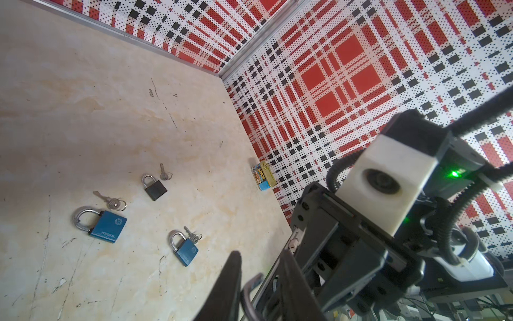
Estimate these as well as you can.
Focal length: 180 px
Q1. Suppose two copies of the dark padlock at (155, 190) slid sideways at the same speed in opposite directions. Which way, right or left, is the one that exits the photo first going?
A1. left

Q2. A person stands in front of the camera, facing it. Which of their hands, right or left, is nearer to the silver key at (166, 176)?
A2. right

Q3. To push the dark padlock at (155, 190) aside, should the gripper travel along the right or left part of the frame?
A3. left

